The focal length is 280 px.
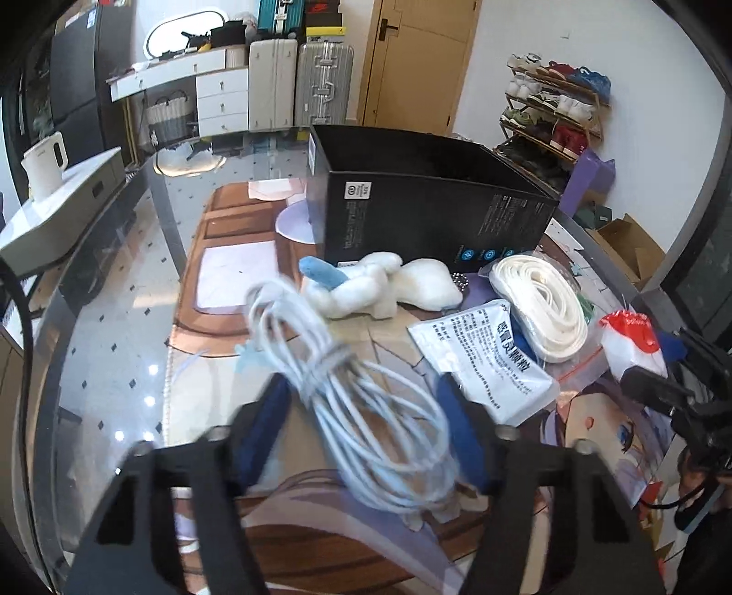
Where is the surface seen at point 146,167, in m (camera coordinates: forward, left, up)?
(0.314, 0.359, 0.225)

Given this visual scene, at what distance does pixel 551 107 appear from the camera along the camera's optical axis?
981 millimetres

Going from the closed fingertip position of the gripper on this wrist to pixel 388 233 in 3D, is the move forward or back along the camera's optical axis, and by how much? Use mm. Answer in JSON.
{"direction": "forward", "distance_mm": 25}

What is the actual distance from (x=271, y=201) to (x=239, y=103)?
1737mm

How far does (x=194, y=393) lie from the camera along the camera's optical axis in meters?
0.114

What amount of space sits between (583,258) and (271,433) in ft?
1.231

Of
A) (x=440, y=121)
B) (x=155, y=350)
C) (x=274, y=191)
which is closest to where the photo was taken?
(x=274, y=191)

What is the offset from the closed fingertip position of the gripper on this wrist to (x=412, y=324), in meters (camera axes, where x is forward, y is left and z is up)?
(0.033, -0.028, 0.023)

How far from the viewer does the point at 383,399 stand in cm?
12.2

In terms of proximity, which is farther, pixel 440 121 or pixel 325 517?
pixel 440 121

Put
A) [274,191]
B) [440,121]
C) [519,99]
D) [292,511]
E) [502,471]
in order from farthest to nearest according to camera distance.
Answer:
[440,121] > [519,99] > [274,191] > [292,511] > [502,471]

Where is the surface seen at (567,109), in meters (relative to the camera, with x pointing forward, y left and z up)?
(0.891, -1.054, 1.010)

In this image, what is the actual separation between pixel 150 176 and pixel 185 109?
1.659 metres

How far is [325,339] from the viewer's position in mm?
120

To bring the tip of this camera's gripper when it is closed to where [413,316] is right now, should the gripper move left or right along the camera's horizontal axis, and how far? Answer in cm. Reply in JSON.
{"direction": "right", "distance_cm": 3.0}

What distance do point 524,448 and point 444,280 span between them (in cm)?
11.3

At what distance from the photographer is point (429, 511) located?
9.4cm

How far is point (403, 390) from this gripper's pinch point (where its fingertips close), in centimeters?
2.1

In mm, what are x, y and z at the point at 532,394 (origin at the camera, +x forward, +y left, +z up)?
(125, -90, -48)

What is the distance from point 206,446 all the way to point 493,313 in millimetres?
157

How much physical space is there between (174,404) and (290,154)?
5.690 ft

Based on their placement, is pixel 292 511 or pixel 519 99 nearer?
pixel 292 511

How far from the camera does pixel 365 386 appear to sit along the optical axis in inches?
4.78

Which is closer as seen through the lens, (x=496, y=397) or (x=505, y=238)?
(x=496, y=397)

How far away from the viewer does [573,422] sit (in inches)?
5.01

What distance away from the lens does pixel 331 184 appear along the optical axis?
0.126 m

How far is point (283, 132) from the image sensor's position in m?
1.570
